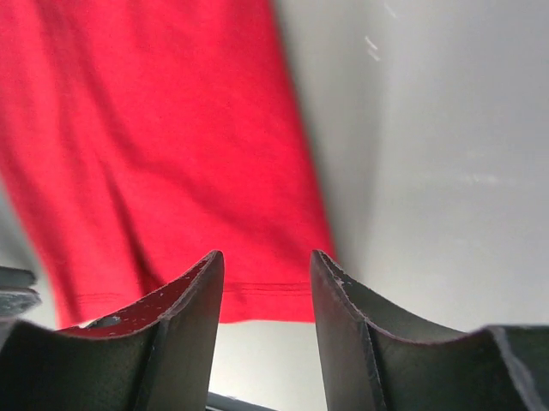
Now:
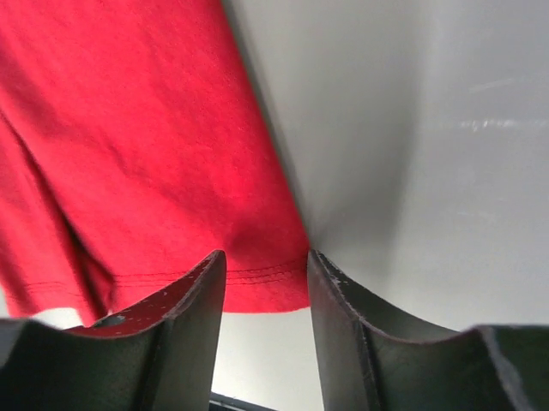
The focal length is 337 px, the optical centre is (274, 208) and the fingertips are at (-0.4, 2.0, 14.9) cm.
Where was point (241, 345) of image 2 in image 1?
[277, 351]
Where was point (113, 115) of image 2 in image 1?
[191, 154]
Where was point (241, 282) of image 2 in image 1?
[283, 294]
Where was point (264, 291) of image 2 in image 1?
[302, 302]
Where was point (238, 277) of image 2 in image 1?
[281, 290]
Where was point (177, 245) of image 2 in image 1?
[232, 262]
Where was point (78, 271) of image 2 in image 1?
[135, 284]
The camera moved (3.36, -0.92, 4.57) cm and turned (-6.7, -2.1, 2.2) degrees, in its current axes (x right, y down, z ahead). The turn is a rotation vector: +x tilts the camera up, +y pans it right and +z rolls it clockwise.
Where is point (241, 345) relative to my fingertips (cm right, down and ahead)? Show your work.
Match in image 1: (277, 351)
Lens distortion: small
Without the rotation = (277, 351) rotated by (6.7, 2.1, -2.2) degrees = (294, 306)
Parallax in x = 294 - 241 = 53 px
Pixels from centre = 294 - 274 = 20 px
Depth = (focal length · move right - pixels from centre · move ahead) / parallax = (337 · 3.36 - 20 · 4.57) / 53 = (1132.32 - 91.4) / 53 = 1040.92 / 53 = 19.6 cm
Right of the camera = (x - centre x) · depth / focal length = (241 - 274) · 19.6 / 337 = -1.9 cm
Down from the camera = (y - centre y) · depth / focal length = (345 - 208) · 19.6 / 337 = 8.0 cm
Offset = (right, down, depth) - fingertips = (-1.9, 8.0, 19.6) - (-0.4, 2.0, 14.9) = (-1.5, 6.0, 4.7) cm
Between the fingers? no
